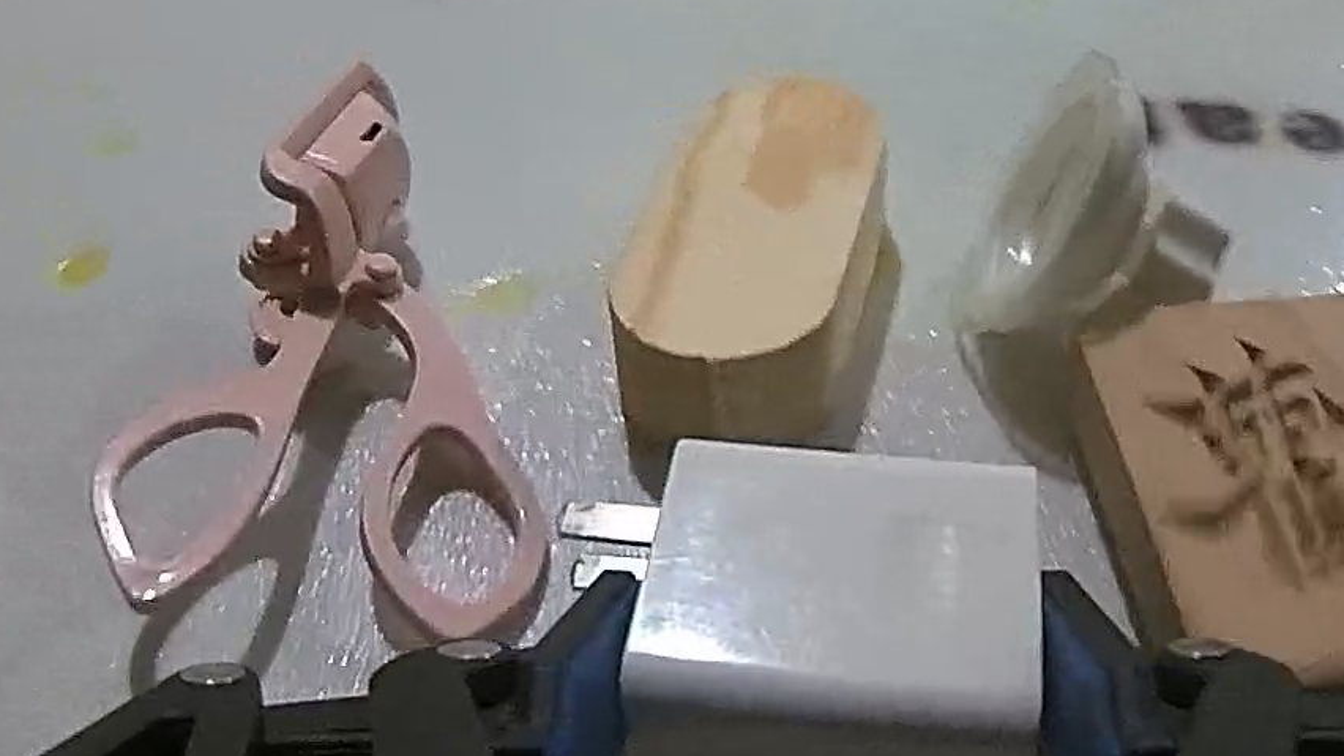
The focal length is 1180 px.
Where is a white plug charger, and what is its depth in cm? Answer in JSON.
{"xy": [841, 643], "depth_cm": 12.5}
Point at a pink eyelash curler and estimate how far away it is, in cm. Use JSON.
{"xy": [275, 392], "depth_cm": 18.0}
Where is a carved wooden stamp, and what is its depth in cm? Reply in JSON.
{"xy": [1306, 477], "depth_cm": 17.0}
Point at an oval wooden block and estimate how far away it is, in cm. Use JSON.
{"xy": [754, 264], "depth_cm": 19.9}
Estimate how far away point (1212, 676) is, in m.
0.098
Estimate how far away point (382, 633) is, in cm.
16.9
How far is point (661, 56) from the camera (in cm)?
30.6
